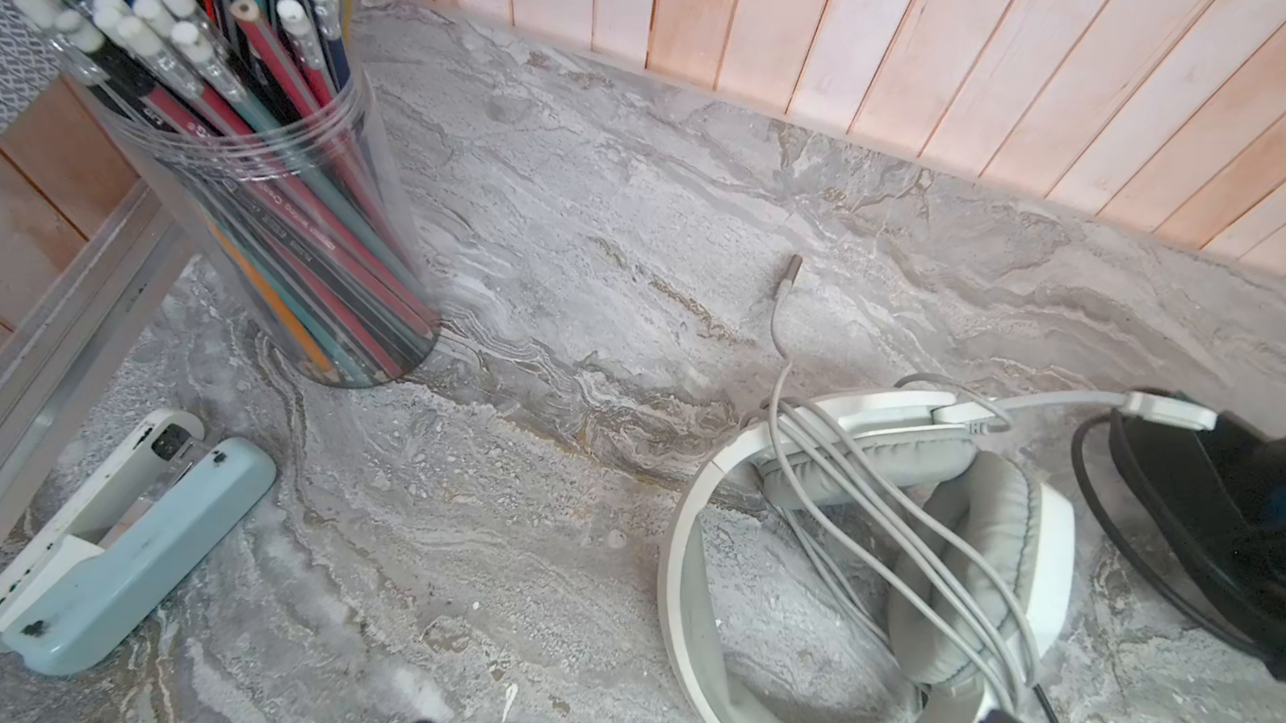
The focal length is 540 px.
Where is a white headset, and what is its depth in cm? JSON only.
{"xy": [978, 574], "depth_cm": 24.0}
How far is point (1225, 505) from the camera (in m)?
0.346
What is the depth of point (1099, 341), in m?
0.469
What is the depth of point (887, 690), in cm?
30.5
